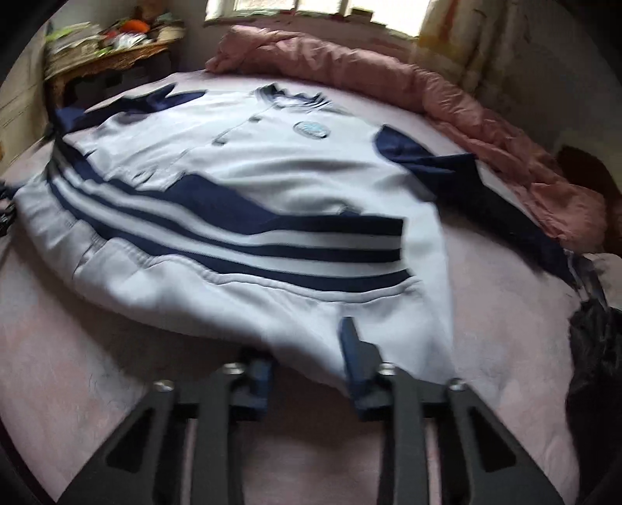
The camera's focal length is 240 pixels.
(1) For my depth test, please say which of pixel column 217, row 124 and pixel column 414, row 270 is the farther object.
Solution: Pixel column 217, row 124, it's more distant.
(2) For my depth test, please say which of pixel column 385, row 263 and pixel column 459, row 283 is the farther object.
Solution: Pixel column 459, row 283, it's more distant.
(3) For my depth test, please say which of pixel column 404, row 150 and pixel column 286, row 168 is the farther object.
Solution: Pixel column 404, row 150, it's more distant.
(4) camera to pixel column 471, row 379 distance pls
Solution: I'd estimate 0.133m.
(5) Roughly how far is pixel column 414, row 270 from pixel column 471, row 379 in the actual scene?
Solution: Looks like 0.101m.
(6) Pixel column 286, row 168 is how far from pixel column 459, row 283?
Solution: Best guess: 0.223m.
